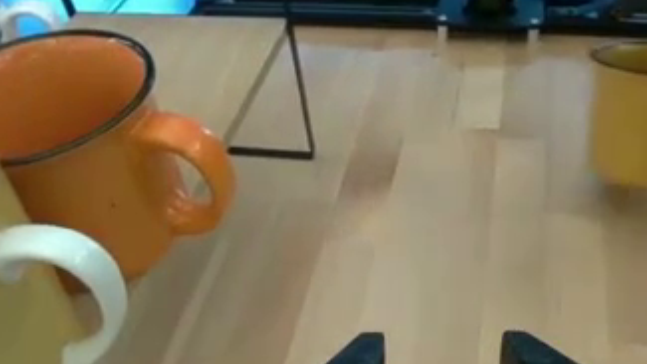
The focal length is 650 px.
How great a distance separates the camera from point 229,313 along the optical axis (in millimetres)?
513

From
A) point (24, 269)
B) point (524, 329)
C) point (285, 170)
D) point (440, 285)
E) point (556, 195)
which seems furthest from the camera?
point (285, 170)

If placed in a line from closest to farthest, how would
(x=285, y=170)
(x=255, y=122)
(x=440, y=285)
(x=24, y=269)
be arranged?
(x=24, y=269)
(x=440, y=285)
(x=285, y=170)
(x=255, y=122)

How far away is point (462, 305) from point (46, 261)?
0.334 metres

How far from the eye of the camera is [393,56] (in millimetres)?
774

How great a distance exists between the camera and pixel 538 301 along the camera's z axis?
482mm

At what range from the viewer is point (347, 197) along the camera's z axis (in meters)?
0.598

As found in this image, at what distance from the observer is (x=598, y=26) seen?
29.72 inches

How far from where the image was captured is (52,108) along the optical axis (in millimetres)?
363

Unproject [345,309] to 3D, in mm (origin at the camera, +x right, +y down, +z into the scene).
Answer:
(18, 100, 501)

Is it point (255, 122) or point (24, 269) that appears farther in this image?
point (255, 122)

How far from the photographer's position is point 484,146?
2.075ft

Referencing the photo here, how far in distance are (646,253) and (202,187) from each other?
35.5 cm

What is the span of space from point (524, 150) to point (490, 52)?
7.21 inches

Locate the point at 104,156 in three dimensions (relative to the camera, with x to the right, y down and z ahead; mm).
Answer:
(-98, -11, 303)

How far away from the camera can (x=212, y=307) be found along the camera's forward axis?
1.707ft

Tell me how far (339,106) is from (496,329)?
0.329 meters

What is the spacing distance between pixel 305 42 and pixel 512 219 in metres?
0.387

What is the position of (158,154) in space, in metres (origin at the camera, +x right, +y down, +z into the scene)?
(-0.080, -0.013, 0.327)

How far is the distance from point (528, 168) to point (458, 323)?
0.639 feet

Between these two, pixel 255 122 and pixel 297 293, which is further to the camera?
pixel 255 122

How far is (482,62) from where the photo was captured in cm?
74.5

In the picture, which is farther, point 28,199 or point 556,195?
point 556,195
